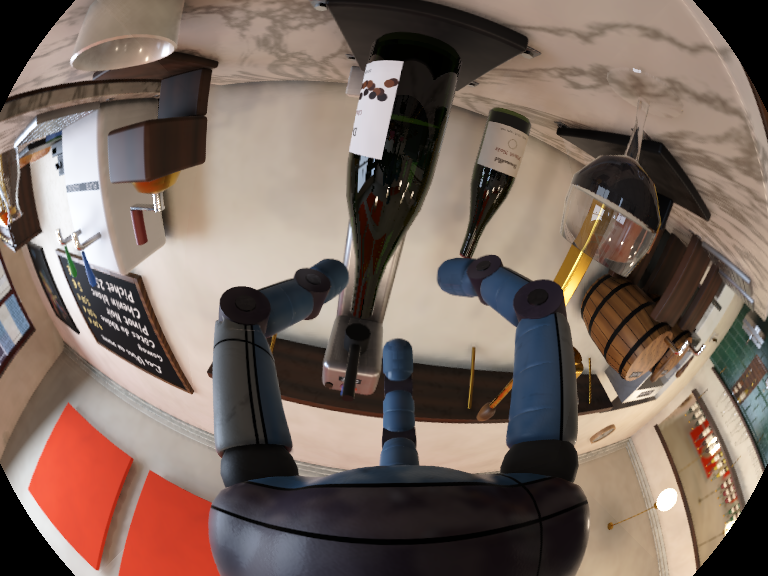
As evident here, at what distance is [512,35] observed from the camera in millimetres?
93

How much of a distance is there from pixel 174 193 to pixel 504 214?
928 mm

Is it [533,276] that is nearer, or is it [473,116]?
[473,116]

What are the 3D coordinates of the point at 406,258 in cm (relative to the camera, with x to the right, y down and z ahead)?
(5.8, -7.6, 64.7)

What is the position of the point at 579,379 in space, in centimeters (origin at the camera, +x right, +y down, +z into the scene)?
(93.7, 43.8, 91.1)

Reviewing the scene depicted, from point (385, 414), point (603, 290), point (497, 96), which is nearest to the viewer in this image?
point (385, 414)

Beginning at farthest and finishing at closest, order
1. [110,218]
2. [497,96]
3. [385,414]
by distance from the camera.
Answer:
[110,218] > [497,96] > [385,414]

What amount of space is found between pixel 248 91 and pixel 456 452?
6.635 feet

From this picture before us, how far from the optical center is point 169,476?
3.811 ft

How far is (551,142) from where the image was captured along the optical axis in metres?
0.414

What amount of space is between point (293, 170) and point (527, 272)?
67.9cm

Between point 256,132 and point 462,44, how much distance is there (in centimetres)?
53.1

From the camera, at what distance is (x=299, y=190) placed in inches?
21.80

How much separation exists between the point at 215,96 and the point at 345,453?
190.6 cm

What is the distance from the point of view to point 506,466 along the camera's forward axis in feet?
0.137

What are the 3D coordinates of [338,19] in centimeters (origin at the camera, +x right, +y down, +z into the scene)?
(-3.4, -19.9, 11.0)

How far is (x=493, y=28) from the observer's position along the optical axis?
92mm

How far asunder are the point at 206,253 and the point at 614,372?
1833 mm

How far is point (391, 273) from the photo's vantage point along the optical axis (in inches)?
14.28

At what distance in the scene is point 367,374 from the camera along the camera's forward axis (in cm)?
32.1

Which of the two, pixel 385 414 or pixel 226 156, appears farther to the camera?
pixel 226 156

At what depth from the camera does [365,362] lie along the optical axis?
328mm

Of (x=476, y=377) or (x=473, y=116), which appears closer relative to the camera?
(x=473, y=116)
